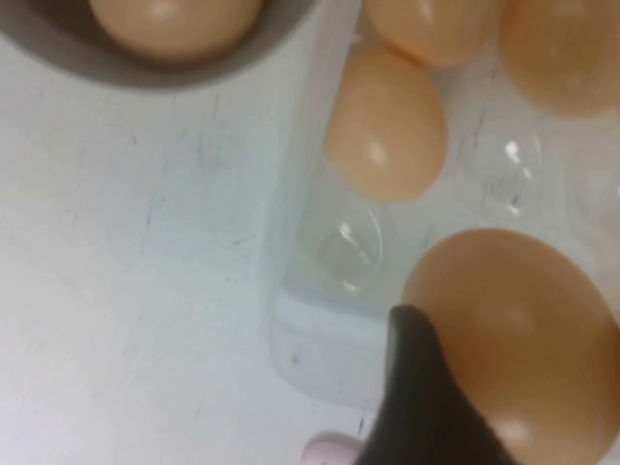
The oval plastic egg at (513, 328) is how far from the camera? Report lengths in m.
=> ~0.127 m.
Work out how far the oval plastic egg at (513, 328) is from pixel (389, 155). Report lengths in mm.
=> ~96 mm.
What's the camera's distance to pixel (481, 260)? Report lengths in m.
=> ~0.139 m.
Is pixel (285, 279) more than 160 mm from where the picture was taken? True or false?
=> True.
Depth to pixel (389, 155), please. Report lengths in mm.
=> ~209 mm.
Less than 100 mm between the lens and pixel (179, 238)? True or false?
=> False.
